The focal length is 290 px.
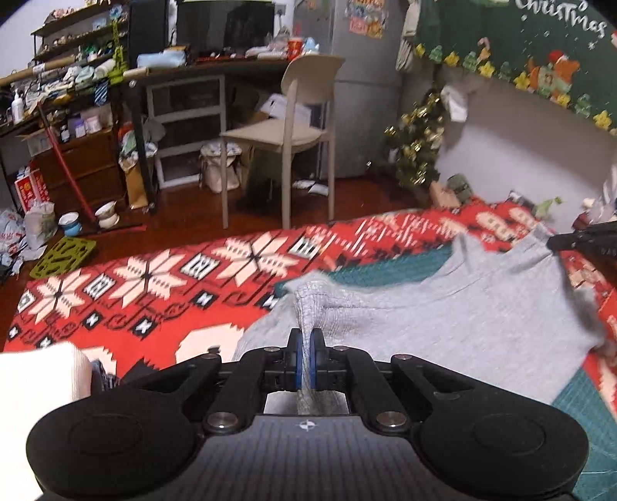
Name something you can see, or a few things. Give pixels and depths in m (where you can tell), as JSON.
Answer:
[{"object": "beige chair", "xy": [293, 127]}, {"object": "white folded cloth", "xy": [39, 370]}, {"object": "cluttered desk", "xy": [201, 69], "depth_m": 1.041}, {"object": "green mat", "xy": [390, 268], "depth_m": 0.332}, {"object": "red patterned blanket", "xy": [147, 285], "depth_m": 0.283}]

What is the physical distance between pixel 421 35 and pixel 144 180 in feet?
5.029

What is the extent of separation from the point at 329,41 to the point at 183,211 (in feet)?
3.838

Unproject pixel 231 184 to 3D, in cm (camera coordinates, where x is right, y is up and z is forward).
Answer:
(-42.2, 46.9, 150.6)

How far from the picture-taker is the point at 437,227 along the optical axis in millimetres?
418

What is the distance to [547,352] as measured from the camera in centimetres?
21.9

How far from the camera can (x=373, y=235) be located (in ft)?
1.270

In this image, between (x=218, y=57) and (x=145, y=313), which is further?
(x=218, y=57)

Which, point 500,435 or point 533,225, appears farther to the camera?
point 533,225

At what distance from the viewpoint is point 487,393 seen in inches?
2.49

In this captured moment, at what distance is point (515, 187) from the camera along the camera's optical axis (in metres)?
1.071

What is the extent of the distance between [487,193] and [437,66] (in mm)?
732

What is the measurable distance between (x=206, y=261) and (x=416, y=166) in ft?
4.771

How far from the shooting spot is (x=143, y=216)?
4.313 feet

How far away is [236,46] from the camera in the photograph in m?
1.320

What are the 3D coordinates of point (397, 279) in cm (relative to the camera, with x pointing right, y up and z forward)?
(10.2, -1.2, 31.7)

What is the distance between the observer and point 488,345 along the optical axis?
0.761ft
